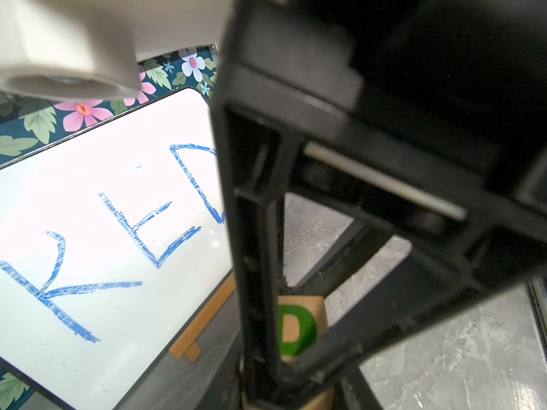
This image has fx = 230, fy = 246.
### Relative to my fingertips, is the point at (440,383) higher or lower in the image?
lower

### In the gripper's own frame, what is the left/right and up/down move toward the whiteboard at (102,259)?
left 25.9 centimetres, down 11.2 centimetres

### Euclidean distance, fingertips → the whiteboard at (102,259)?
~33.9 centimetres

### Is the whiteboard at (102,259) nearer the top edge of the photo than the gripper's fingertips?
yes

